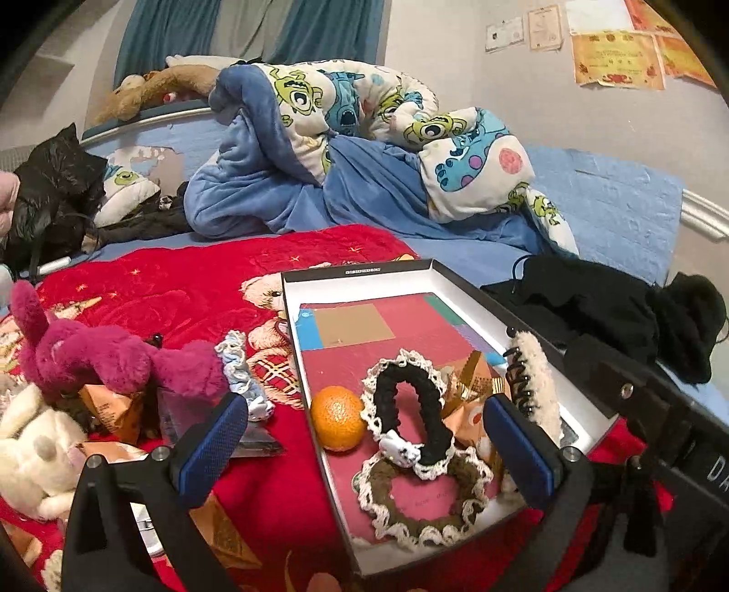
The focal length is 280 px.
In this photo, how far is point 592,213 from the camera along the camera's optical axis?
1.978 ft

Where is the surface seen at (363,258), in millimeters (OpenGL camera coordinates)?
(-3, 96, -496)

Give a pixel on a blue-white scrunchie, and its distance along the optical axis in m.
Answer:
(243,373), 0.157 m

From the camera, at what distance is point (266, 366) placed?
0.23m

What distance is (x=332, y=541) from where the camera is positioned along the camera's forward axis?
0.360 feet

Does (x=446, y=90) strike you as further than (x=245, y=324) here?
Yes

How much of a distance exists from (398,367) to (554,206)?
88.7 cm

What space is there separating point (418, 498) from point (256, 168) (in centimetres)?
77.4

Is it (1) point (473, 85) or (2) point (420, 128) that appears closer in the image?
(2) point (420, 128)

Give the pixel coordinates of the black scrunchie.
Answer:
(412, 407)

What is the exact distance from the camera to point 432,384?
0.17 meters

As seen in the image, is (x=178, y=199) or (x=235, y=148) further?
(x=178, y=199)

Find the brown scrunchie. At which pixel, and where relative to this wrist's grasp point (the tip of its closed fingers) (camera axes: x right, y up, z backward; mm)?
(423, 501), offset (33, -72, 1)

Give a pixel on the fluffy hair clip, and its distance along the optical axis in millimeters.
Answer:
(535, 382), 161 millimeters

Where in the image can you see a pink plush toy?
[105,355]

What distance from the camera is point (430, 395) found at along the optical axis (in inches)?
6.53

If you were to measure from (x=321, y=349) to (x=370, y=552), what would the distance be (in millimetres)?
178

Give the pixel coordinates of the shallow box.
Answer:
(291, 314)

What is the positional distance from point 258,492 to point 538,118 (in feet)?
4.05

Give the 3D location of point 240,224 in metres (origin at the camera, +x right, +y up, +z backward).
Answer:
(-0.320, 0.224, -0.640)

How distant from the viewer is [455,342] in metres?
0.27

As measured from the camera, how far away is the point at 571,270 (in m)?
0.36

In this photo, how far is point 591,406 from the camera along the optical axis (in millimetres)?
161
